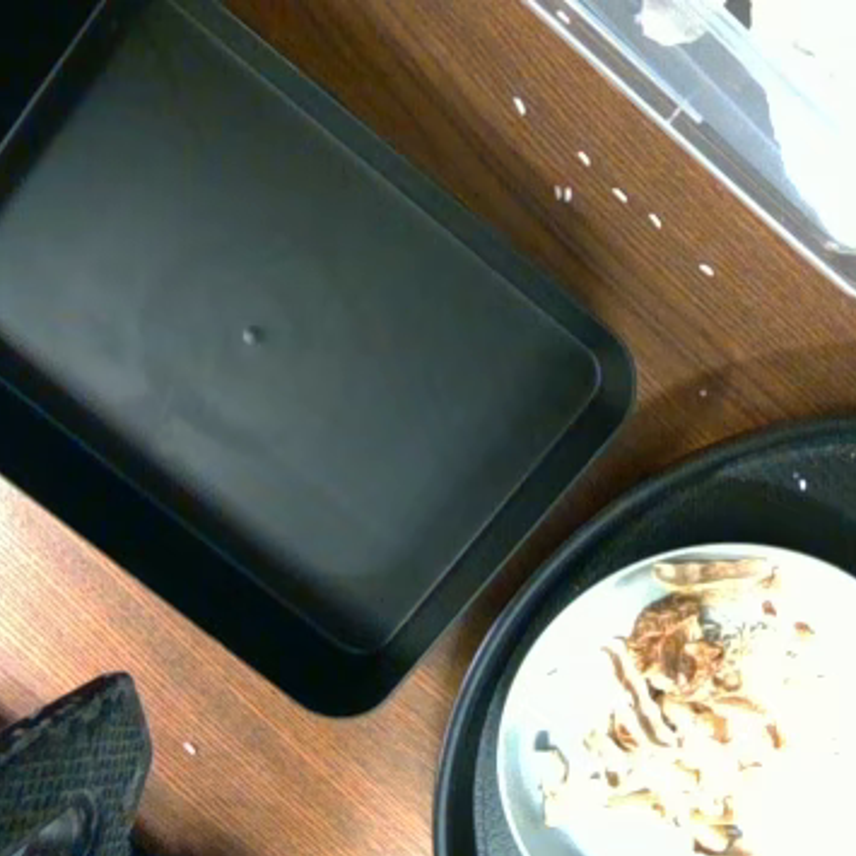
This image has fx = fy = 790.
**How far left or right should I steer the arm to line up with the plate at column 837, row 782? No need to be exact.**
134 millimeters right

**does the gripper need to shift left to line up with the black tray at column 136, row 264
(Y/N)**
Y

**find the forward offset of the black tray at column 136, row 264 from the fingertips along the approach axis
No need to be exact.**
approx. 249 millimeters

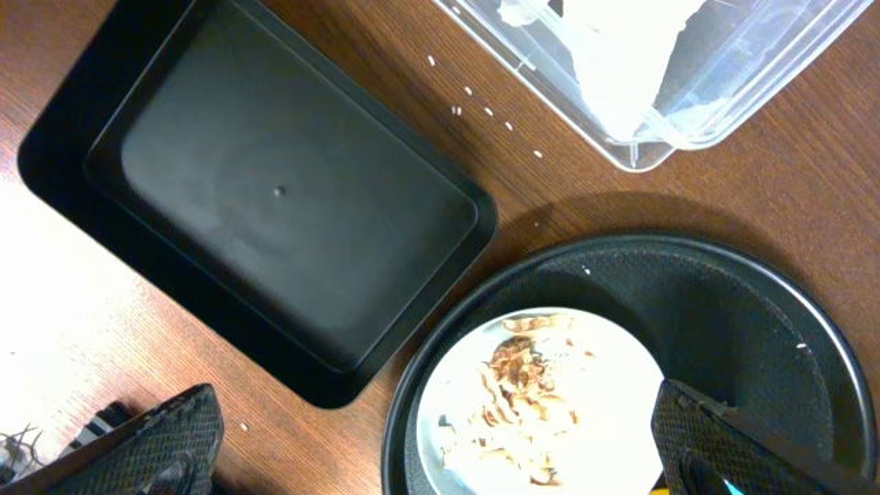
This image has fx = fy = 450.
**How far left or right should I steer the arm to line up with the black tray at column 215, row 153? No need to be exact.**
163 millimeters left

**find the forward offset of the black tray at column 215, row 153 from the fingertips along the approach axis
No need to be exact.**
approx. 249 millimeters

